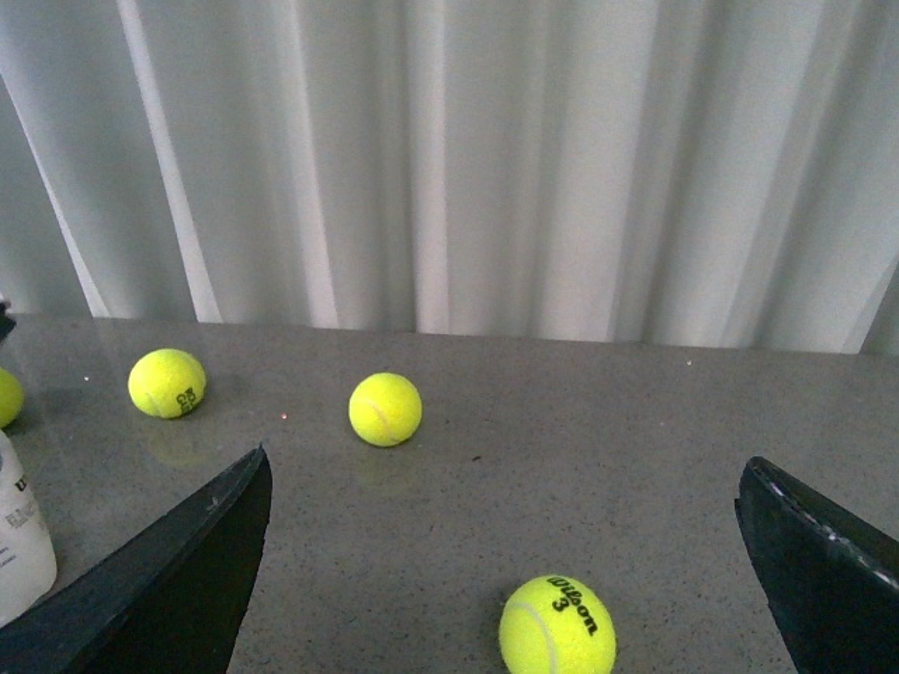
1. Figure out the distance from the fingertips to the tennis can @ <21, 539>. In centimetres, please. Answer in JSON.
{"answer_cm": 39.8}
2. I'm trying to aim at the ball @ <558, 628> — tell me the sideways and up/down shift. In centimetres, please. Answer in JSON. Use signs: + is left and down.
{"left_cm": -5.0, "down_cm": 21.3}
